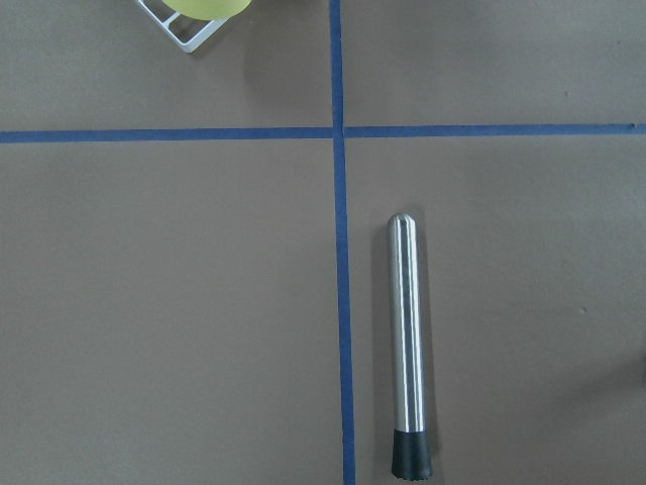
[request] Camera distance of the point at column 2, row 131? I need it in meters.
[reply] 0.396 meters
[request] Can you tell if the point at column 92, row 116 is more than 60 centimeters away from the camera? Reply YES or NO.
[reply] NO
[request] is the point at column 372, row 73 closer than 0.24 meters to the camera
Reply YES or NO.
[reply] NO
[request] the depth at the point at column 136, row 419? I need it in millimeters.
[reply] 380 millimeters
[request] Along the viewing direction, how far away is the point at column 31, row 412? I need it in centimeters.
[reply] 37.7 centimeters
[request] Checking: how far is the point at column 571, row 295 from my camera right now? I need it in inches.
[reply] 15.9 inches
